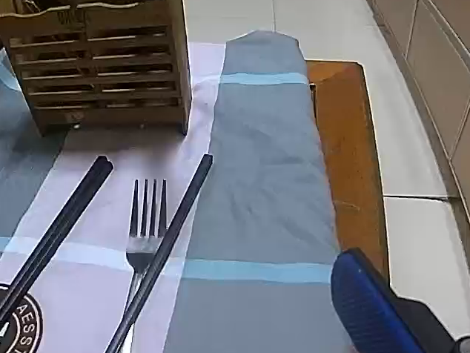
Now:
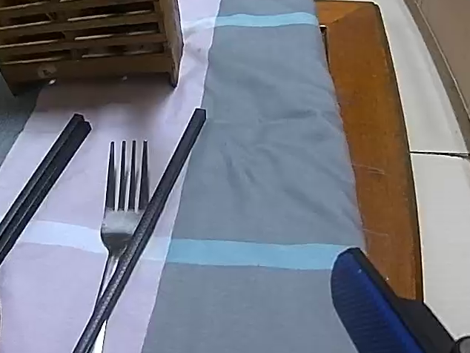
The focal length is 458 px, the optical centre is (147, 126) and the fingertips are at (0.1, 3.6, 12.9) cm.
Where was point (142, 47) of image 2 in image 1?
[159, 100]
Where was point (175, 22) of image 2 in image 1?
[187, 80]
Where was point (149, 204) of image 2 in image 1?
[167, 231]
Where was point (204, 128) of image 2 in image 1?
[211, 170]
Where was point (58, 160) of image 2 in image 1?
[85, 193]
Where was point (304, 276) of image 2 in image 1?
[298, 288]
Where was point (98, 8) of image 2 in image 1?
[124, 66]
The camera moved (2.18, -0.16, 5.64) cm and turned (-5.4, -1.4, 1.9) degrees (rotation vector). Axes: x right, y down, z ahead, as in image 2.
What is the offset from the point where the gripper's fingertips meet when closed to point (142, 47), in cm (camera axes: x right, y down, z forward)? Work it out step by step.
In image 1: (159, 100)
Lens distortion: small
With the camera's turn undone = (159, 100) rotated by (5.4, 1.4, -1.9) degrees = (169, 56)
Disparity in x = 169 - 142 = 27 px
Pixels from centre = 169 - 147 = 22 px
Depth = (focal length * move right - pixels from centre * move ahead) / disparity = (458 * 2.18 - 22 * 5.64) / 27 = (998.44 - 124.08) / 27 = 874.36 / 27 = 32.4 cm
Right of the camera = (x - centre x) * depth / focal length = (142 - 147) * 32.4 / 458 = -0.4 cm
Down from the camera = (y - centre y) * depth / focal length = (47 - 126) * 32.4 / 458 = -5.6 cm
From the fingertips = (right, down, depth) - fingertips = (-0.4, -5.6, 32.4) - (0.1, 3.6, 12.9) = (-0.5, -9.2, 19.5) cm
Between the fingers? no
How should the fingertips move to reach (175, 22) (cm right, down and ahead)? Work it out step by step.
In image 1: (187, 80)
Lens distortion: small
With the camera's turn undone = (187, 80) rotated by (5.4, 1.4, -1.9) degrees = (197, 34)
Disparity in x = 197 - 175 = 22 px
Pixels from centre = 197 - 147 = 50 px
Depth = (focal length * move right - pixels from centre * move ahead) / disparity = (458 * 2.18 - 50 * 5.64) / 22 = (998.44 - 282) / 22 = 716.44 / 22 = 32.6 cm
Right of the camera = (x - centre x) * depth / focal length = (175 - 147) * 32.6 / 458 = 2.0 cm
Down from the camera = (y - centre y) * depth / focal length = (22 - 126) * 32.6 / 458 = -7.4 cm
From the fingertips = (right, down, depth) - fingertips = (2.0, -7.4, 32.6) - (0.1, 3.6, 12.9) = (1.9, -11.0, 19.7) cm
Between the fingers? no
